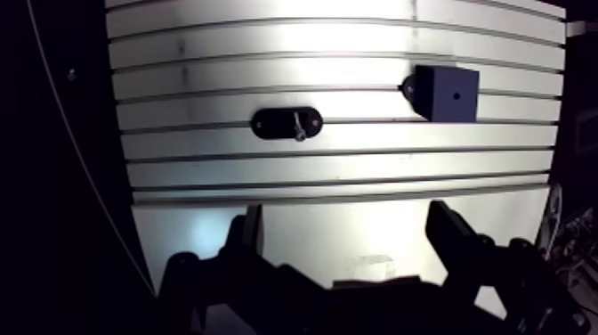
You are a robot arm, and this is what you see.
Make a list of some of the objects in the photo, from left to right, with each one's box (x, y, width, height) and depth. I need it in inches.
- black oval plate: [250, 107, 73, 33]; 19.3 in
- dark blue box: [413, 65, 66, 58]; 16.5 in

